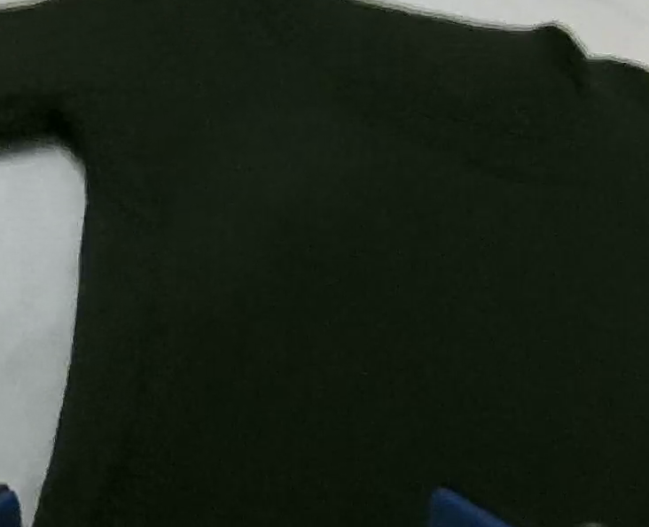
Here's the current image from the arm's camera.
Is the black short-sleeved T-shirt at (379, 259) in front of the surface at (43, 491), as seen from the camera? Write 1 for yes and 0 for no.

0

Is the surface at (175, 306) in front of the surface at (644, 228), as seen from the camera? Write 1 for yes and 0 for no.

1

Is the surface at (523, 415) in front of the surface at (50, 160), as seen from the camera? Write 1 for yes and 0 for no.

1

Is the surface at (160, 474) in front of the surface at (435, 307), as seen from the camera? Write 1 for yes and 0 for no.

1

